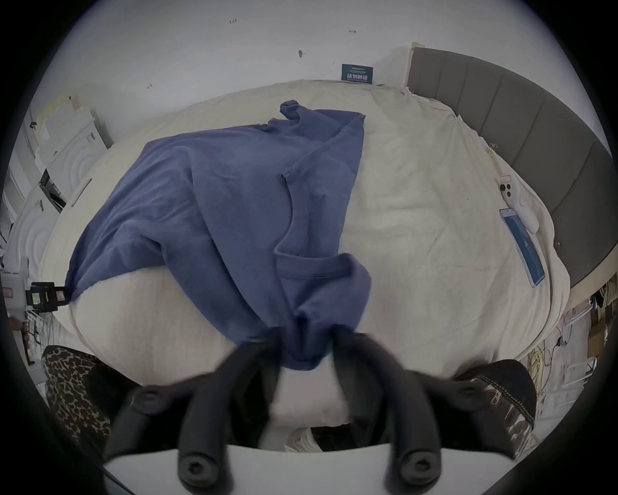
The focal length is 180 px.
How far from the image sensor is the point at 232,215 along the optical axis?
203 mm

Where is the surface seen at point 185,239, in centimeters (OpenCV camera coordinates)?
(-14.8, -1.0, 18.8)

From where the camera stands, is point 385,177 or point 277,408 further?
point 385,177

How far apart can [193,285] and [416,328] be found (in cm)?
22.9

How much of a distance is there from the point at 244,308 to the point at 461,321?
8.91 inches

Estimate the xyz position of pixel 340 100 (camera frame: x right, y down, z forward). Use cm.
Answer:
(9.0, -42.5, 41.3)

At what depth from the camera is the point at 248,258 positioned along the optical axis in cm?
17.8

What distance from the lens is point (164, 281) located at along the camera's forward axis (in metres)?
0.180

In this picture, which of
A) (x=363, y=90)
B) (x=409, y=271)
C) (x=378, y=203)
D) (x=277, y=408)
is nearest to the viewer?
(x=277, y=408)

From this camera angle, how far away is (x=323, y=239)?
190 mm

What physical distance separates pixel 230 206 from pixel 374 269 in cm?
18.2

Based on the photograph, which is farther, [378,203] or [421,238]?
[378,203]

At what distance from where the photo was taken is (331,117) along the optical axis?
30.1cm

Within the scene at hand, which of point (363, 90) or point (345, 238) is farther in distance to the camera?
point (363, 90)

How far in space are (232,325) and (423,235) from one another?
0.750ft

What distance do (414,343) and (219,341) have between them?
187 millimetres

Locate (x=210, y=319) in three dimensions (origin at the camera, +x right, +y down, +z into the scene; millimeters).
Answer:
(-98, 71, 156)

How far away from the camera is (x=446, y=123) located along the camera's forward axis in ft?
1.153

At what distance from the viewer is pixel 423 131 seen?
31.2 cm

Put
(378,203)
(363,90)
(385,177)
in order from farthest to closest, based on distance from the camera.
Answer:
(363,90) > (385,177) > (378,203)

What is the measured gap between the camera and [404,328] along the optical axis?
146mm

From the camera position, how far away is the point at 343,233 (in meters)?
0.195

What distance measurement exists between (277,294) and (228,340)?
0.070 meters
